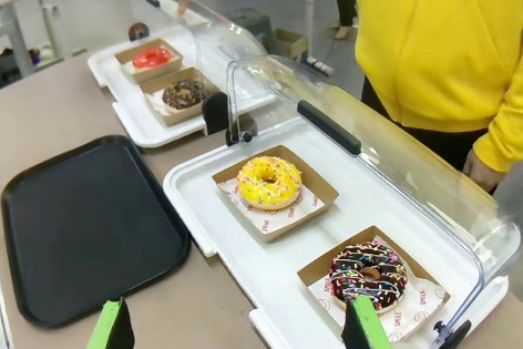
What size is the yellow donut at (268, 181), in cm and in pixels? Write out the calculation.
True size ≈ 8.8 cm
Edge pixels: (238, 182), (300, 182)
Size in pixels = 300 - 238 = 62 px
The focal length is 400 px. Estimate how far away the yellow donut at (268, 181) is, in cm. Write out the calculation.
Depth = focal length × true size / size in pixels = 400 × 8.8 / 62 = 56.8 cm
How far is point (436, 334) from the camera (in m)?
0.410
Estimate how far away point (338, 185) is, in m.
0.610
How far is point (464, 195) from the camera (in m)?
0.356
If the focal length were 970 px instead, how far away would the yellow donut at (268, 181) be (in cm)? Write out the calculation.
Depth = focal length × true size / size in pixels = 970 × 8.8 / 62 = 137.7 cm
